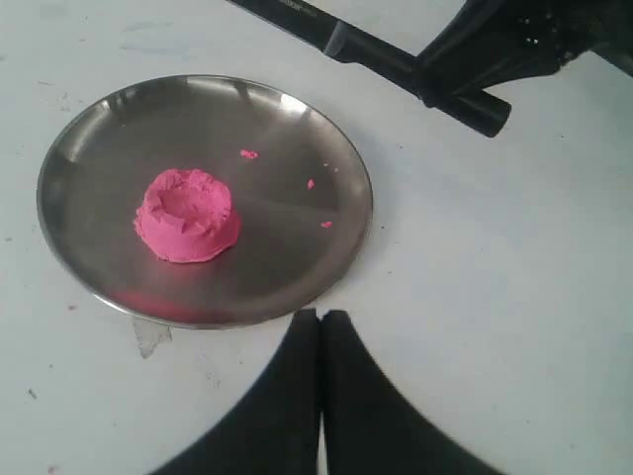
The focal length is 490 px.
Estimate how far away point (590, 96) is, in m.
0.614
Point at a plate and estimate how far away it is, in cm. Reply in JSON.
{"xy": [161, 124], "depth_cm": 44.1}
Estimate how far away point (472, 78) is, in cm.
26.6
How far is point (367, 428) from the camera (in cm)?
6.9
